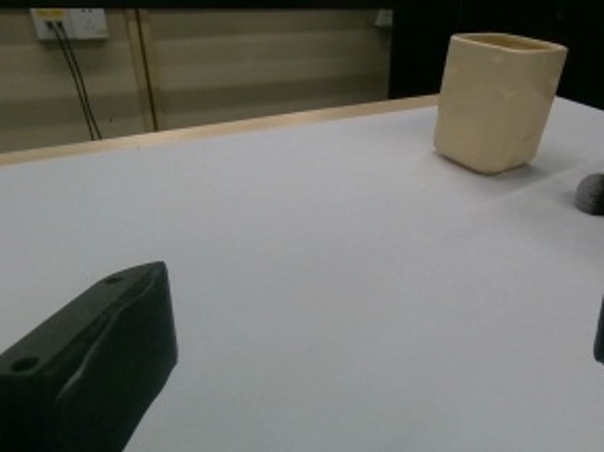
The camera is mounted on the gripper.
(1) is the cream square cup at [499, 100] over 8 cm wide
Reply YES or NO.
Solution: YES
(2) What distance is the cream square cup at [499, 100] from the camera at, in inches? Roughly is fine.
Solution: 15
